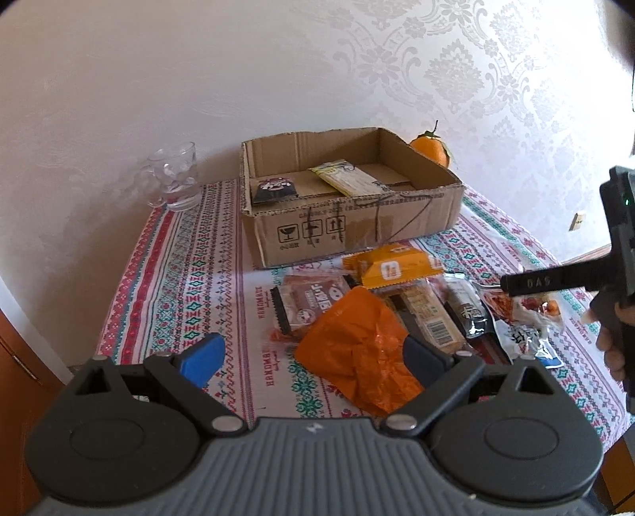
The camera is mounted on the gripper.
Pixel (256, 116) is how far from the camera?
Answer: 44.1 cm.
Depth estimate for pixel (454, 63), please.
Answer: 43.6 cm.
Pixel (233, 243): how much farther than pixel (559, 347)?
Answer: 15.6 cm.
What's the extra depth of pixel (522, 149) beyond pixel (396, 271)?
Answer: 35.8 cm.
